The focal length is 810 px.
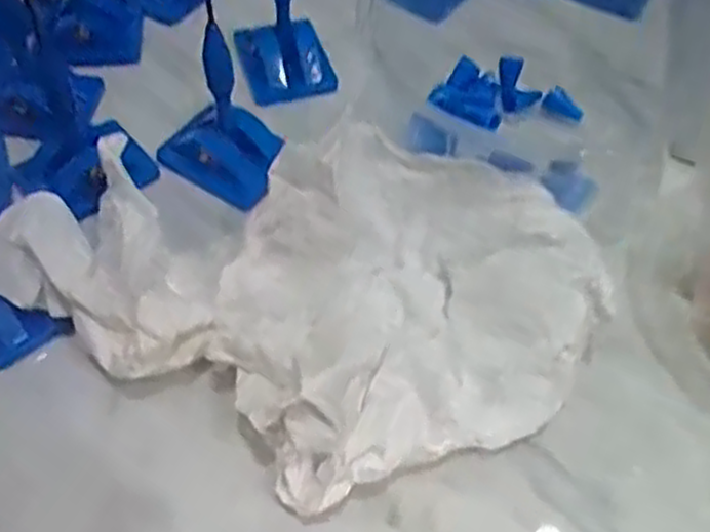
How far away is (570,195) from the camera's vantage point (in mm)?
295

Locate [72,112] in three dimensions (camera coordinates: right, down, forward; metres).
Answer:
(-0.105, -0.057, 0.300)

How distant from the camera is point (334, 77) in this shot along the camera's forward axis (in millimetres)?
327

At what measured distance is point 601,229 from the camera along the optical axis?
0.29m

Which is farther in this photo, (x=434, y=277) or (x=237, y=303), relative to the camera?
(x=434, y=277)

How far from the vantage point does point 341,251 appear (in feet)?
0.81

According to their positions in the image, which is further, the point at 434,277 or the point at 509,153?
the point at 509,153

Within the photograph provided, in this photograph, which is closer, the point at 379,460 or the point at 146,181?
the point at 379,460

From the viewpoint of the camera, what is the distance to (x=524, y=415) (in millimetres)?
235

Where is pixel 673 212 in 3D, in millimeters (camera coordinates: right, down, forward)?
(115, -19, 298)

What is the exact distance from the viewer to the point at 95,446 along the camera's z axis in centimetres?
23.4

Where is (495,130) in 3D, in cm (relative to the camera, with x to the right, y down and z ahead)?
(5.2, -5.1, 30.7)

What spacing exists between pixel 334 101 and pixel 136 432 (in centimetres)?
15.1

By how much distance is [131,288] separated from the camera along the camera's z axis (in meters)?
0.23

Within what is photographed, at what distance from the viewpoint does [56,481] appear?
0.23 m

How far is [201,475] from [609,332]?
0.446ft

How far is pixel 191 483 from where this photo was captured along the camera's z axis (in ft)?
0.75

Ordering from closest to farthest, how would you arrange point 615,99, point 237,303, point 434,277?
point 237,303
point 434,277
point 615,99

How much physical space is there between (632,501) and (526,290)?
0.07m

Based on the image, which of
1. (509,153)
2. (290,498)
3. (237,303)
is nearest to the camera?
(290,498)

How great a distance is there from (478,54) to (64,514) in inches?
9.42

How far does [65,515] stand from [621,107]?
0.25 m

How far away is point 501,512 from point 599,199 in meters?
0.12
